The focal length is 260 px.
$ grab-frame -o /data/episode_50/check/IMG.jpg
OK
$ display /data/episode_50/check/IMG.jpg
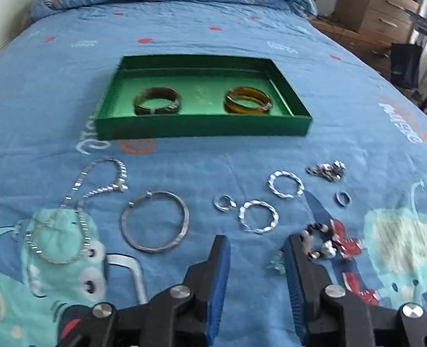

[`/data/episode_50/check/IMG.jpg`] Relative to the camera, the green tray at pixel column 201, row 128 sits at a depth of 33.4 centimetres.
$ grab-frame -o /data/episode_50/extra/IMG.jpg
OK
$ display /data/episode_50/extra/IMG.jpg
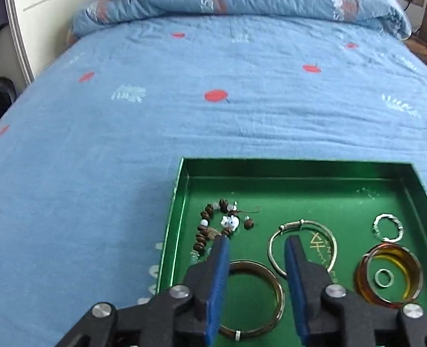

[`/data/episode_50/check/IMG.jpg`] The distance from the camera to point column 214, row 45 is 61.3 centimetres.
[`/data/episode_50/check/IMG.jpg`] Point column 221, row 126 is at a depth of 33.6 centimetres.
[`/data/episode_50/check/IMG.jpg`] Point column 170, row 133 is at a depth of 33.4 centimetres.
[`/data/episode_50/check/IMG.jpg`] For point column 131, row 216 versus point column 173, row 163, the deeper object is point column 173, row 163.
